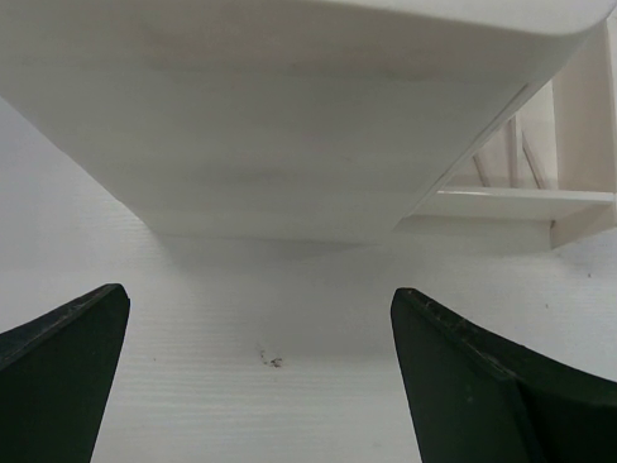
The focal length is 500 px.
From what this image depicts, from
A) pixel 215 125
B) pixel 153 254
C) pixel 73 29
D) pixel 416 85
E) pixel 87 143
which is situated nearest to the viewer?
pixel 73 29

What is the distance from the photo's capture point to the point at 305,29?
0.116m

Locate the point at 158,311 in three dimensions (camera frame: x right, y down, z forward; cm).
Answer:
(-10.5, 5.6, 34.0)

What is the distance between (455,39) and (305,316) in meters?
0.252

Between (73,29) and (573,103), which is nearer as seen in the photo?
(73,29)

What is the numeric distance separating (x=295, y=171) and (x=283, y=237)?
138 mm

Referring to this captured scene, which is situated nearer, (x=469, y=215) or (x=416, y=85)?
(x=416, y=85)

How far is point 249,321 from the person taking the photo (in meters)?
0.342

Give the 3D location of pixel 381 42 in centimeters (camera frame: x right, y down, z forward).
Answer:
(1.7, -4.5, 12.0)

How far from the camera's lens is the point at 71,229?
351 millimetres

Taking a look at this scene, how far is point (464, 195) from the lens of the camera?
29.8cm

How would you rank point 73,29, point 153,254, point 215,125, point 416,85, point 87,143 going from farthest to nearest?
point 153,254 > point 87,143 > point 215,125 > point 416,85 > point 73,29

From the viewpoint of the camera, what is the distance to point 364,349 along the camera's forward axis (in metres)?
0.342

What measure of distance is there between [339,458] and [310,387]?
49 mm

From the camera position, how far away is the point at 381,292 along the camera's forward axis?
35.1cm

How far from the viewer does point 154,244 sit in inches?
13.85

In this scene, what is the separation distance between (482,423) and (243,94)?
107mm

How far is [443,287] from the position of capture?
1.163 feet

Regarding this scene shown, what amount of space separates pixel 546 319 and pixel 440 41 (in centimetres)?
29.1

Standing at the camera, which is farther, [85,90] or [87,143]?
[87,143]

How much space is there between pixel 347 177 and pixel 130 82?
0.103 m

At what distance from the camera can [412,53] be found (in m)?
0.124

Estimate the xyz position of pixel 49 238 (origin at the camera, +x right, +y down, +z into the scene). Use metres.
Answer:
(-0.189, 0.005, 0.349)
